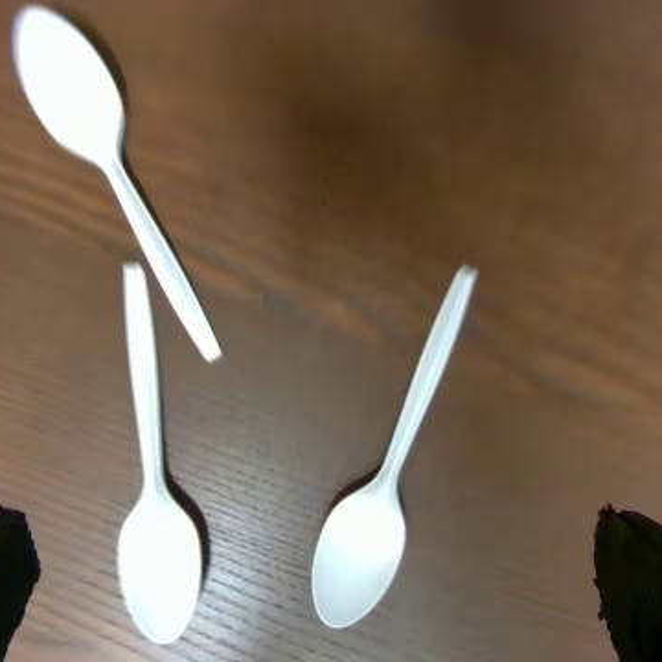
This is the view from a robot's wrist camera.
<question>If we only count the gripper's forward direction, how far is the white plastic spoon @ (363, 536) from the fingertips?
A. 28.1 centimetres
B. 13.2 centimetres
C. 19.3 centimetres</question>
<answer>B</answer>
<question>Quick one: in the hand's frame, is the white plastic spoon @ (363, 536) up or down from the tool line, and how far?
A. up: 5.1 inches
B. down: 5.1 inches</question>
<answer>B</answer>
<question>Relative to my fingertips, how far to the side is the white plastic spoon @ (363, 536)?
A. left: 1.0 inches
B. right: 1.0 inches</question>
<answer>B</answer>
